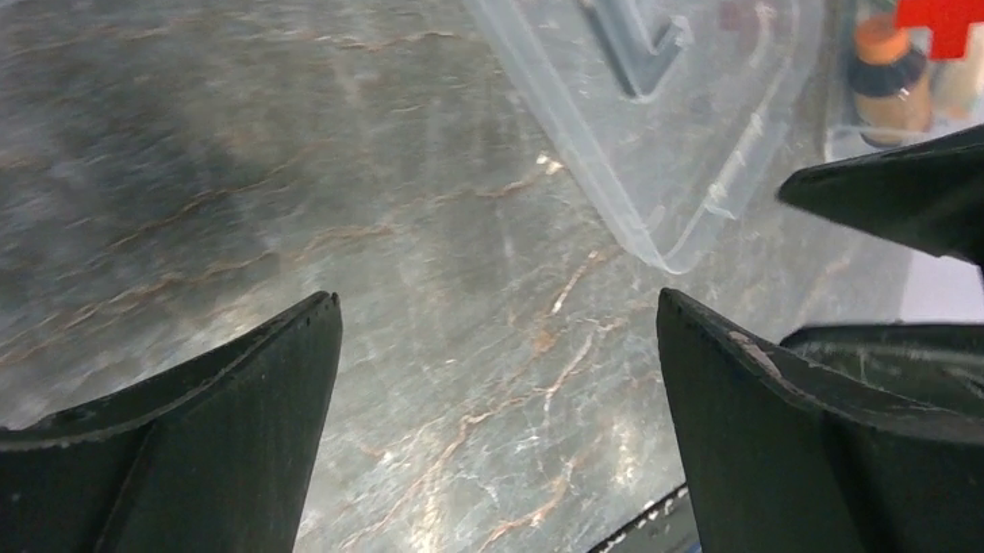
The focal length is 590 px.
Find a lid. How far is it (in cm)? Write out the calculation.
Pixel: (883, 39)
Edges: (870, 18), (892, 62)
Size in pixels = sqrt((892 - 870)**2 + (62 - 18)**2) = 49 px
Real size ~ 3.1 cm
Distance = focal length * real size / size in pixels = 590 * 3.1 / 49 = 37.3 cm
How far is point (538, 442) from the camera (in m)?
0.260
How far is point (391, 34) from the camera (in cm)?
16.8
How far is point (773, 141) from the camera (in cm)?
35.3
